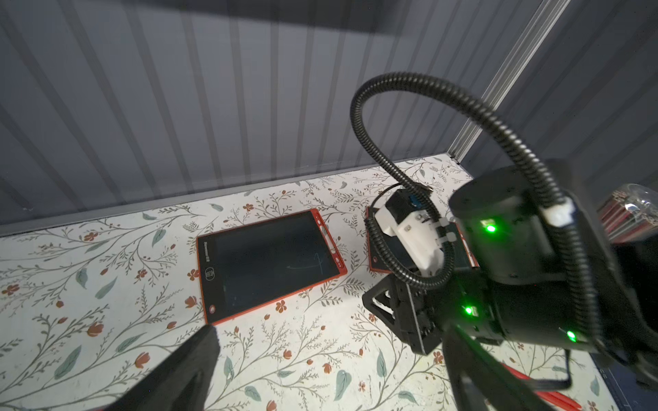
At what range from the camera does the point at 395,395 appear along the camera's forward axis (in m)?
0.301

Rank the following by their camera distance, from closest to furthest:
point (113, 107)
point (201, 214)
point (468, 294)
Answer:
1. point (468, 294)
2. point (113, 107)
3. point (201, 214)

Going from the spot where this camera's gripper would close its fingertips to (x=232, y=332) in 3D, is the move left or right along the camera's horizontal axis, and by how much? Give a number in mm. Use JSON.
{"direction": "left", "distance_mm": 132}

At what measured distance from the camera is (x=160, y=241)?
376 mm

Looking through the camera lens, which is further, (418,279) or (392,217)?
(392,217)

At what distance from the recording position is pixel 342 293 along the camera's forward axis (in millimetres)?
375

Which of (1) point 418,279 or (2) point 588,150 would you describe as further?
(2) point 588,150

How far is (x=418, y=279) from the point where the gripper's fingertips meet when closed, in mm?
125

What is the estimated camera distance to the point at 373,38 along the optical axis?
1.326ft

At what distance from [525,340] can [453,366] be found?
0.119 meters

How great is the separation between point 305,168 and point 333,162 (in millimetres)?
74

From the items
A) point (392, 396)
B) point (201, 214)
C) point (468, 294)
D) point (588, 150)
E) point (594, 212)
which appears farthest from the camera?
point (588, 150)

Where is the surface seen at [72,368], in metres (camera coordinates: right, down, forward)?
(-0.293, 0.175, 0.263)

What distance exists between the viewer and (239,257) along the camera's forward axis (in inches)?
14.95

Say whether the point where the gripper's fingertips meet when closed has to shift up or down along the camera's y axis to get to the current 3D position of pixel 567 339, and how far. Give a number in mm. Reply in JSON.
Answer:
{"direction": "down", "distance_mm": 27}

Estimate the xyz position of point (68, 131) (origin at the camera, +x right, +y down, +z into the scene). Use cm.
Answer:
(-36.6, -9.6, 32.4)

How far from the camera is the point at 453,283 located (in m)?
0.200

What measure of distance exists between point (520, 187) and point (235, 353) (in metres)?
0.344

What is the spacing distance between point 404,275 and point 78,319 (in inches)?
15.80

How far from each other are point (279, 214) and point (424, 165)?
430 millimetres

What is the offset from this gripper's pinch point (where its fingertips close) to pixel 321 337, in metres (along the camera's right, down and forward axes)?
(-0.010, 0.128, 0.234)

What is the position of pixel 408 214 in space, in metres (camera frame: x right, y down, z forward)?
(0.082, 0.010, 0.239)

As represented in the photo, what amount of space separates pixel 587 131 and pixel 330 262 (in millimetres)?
600

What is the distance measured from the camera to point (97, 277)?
326 mm

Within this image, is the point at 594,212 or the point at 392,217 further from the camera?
the point at 392,217

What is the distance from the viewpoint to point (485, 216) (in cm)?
14.1

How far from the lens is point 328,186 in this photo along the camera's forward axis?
527 millimetres
